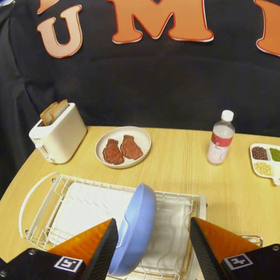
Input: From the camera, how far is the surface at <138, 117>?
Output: 717 millimeters
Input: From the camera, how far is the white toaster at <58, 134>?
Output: 499 millimeters
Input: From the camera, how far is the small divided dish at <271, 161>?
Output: 402 millimeters
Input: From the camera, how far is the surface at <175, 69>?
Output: 513 millimeters
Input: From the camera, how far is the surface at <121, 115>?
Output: 739 millimeters
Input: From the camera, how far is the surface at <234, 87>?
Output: 481 millimeters
